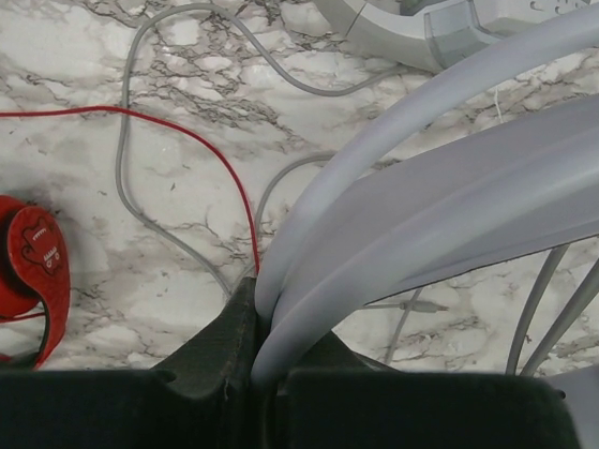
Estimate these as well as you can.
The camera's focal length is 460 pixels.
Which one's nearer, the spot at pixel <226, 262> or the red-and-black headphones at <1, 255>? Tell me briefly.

the red-and-black headphones at <1, 255>

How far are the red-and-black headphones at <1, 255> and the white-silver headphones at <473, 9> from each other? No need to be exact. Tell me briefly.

0.33 m

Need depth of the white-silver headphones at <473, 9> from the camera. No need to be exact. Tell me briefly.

The depth is 0.26 m.

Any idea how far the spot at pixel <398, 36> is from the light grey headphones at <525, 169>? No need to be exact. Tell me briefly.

I get 0.24 m.

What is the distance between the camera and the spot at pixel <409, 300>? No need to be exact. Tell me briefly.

0.41 m or so.

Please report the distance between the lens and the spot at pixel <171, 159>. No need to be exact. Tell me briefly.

Roughly 0.37 m.

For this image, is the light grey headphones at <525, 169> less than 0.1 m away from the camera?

Yes.

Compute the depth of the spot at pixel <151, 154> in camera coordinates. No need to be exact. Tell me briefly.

Approximately 0.36 m.

